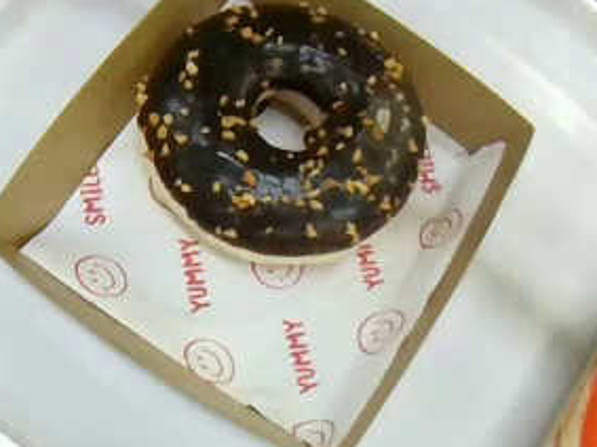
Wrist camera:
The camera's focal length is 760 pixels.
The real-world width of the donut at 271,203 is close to 3.6 in.
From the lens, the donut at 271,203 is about 8.8 in away.
